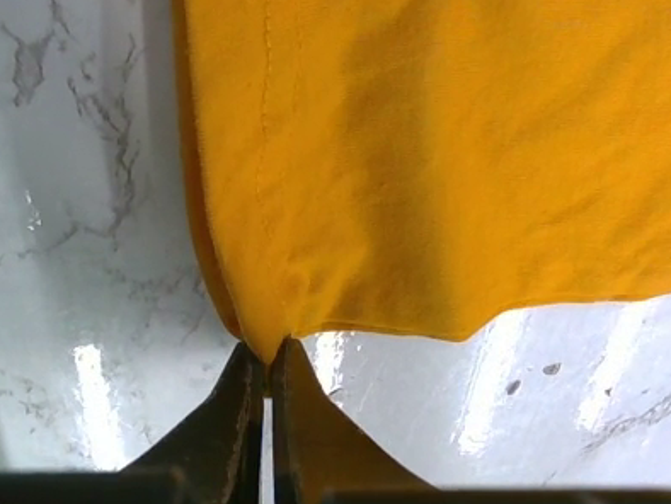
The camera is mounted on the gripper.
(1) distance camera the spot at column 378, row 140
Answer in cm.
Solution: Around 13.5 cm.
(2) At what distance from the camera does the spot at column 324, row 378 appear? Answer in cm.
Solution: The camera is 17.0 cm from the spot at column 324, row 378.
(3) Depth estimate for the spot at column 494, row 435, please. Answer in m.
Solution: Approximately 0.206 m.
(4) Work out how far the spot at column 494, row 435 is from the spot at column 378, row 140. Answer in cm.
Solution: Best guess: 11.3 cm.
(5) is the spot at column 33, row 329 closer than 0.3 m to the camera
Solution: yes
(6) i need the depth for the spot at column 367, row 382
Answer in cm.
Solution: It's roughly 17.6 cm from the lens.
